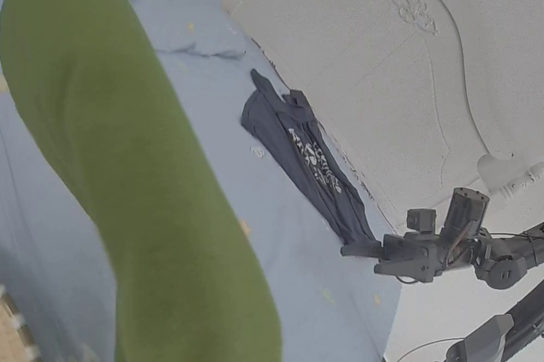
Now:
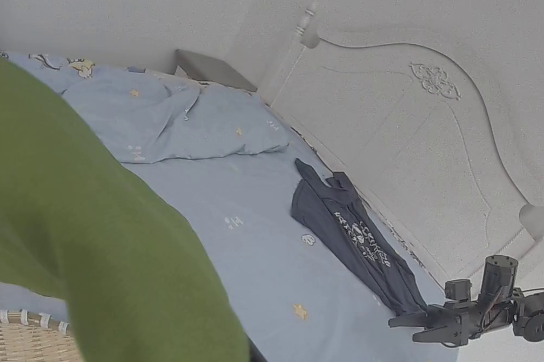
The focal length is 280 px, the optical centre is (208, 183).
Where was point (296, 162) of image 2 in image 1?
[252, 72]
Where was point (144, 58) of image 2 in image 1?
out of view
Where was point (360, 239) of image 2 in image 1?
[312, 160]
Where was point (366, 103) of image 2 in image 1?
[336, 22]
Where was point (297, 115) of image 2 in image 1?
[259, 27]
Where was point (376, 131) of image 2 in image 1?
[342, 53]
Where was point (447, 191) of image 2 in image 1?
[407, 126]
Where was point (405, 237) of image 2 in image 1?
[357, 166]
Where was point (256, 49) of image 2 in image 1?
out of view
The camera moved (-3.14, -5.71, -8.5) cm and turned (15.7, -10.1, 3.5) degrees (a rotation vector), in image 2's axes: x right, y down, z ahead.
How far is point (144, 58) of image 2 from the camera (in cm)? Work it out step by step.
Match in image 1: out of view, so can't triangulate
Depth by eye ≈ 157.1 cm
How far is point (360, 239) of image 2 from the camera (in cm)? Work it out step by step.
Match in image 1: (312, 160)
Lens distortion: too large to triangulate
Depth by eye ≈ 82.2 cm
